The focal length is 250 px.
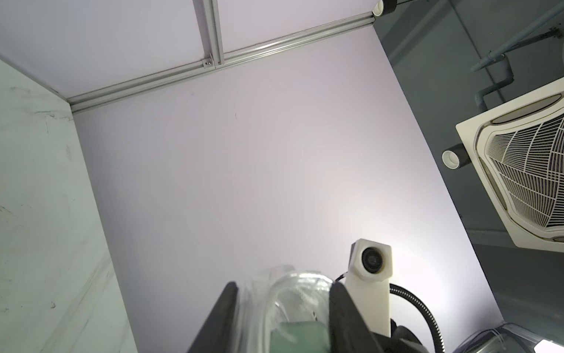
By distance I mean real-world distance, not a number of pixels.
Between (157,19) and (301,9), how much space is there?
0.375m

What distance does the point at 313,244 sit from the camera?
72.9 cm

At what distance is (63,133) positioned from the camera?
55.6cm

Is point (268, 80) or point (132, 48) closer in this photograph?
point (132, 48)

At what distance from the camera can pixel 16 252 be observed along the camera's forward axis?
1.187 feet

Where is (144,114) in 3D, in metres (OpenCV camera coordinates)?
(-0.385, -0.164, 0.697)

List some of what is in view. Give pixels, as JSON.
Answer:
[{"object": "held mint-green charger", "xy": [298, 344]}, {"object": "held clear case", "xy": [295, 290]}]

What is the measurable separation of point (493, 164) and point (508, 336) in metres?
1.437

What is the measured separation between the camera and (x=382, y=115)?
80.8cm

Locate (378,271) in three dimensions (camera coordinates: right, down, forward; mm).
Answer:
(91, 83, 242)

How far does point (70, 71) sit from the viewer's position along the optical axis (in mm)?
567

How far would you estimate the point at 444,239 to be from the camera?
2.594 feet

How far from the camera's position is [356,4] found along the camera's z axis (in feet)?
2.420

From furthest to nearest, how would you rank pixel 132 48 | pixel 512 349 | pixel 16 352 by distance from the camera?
pixel 512 349, pixel 132 48, pixel 16 352

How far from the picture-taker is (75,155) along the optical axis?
0.575 metres

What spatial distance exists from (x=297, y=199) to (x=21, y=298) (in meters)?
0.555

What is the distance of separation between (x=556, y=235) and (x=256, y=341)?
231.2 cm

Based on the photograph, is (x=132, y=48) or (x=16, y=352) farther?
(x=132, y=48)
